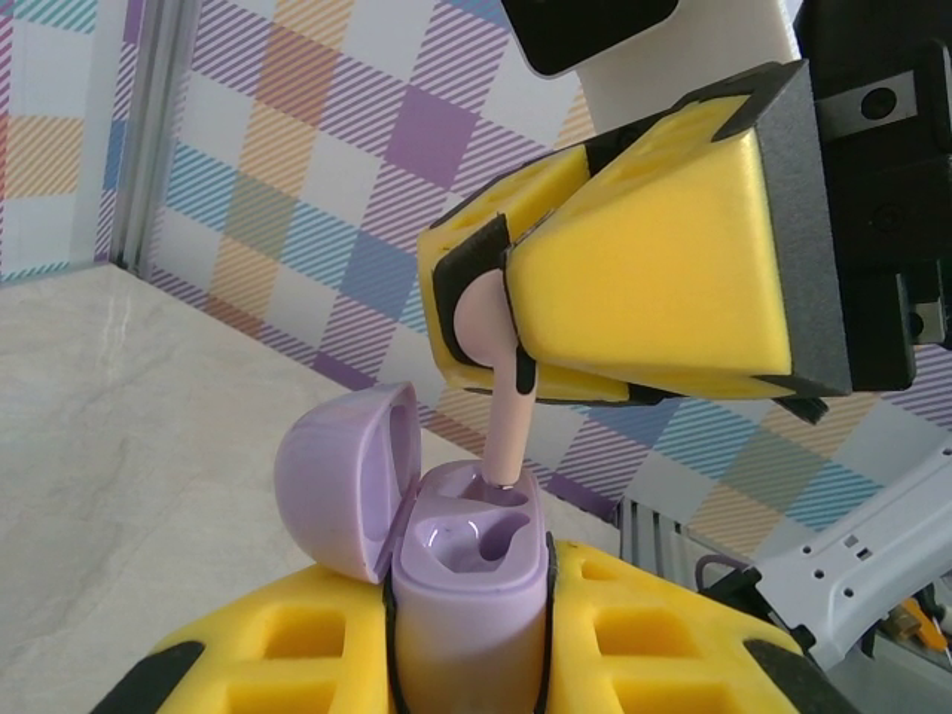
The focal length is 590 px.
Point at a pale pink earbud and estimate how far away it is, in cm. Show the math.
Position in the image: (484, 326)
Opposite edges: (480, 277), (518, 477)
Size in pixels = sqrt((518 - 480)^2 + (477 - 277)^2) = 204 px
Real size ≈ 3.0 cm
Depth = focal length * real size / size in pixels = 590 * 3.0 / 204 = 8.7 cm
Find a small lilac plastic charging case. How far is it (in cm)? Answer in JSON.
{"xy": [461, 542], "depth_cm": 8.2}
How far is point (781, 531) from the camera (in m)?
0.706
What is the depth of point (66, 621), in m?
0.350
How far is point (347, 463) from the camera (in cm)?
6.9
